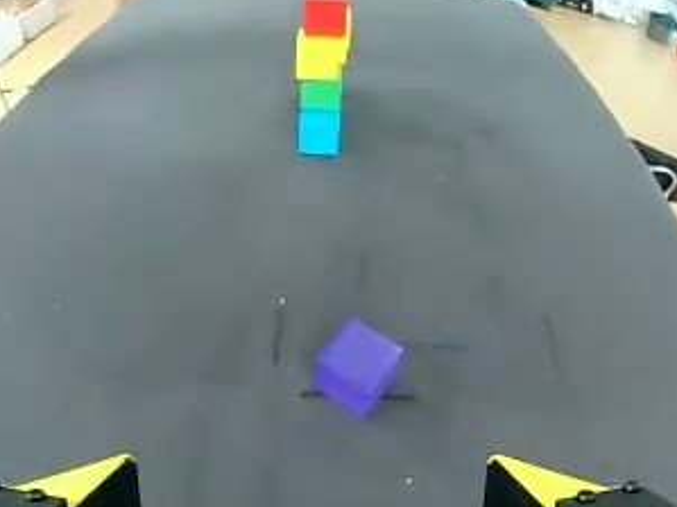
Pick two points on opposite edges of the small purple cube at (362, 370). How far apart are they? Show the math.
Real size ≈ 3.4 cm
Opposite edges: (327, 347), (389, 388)
Apparent size = √((389 − 327)² + (388 − 347)²) = 74 px
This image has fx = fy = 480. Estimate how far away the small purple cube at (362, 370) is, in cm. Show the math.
Distance = focal length × real size ÷ apparent size = 480 × 3.4 ÷ 74 = 22.1 cm
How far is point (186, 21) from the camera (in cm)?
55.4
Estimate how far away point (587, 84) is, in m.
0.489
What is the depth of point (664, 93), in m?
2.347
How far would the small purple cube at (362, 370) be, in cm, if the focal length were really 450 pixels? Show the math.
Distance = focal length × real size ÷ apparent size = 450 × 3.4 ÷ 74 = 20.7 cm
